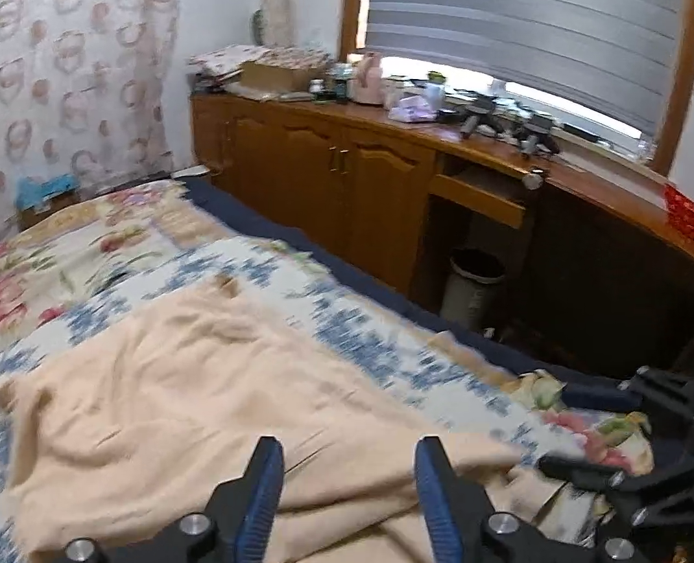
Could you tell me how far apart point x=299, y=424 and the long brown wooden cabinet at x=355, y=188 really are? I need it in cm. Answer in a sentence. The vector from point x=299, y=424 to the long brown wooden cabinet at x=355, y=188 has a length of 130.1 centimeters.
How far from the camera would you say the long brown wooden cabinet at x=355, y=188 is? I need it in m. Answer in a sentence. From the viewpoint of this photo, the long brown wooden cabinet at x=355, y=188 is 1.473 meters away.
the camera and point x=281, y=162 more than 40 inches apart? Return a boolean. true
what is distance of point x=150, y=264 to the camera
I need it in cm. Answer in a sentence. The z-distance from the camera to point x=150, y=264 is 91.2 centimeters.
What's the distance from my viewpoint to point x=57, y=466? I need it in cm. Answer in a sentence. From where the picture was taken, point x=57, y=466 is about 20.4 centimeters away.
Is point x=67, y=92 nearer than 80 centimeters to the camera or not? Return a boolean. false
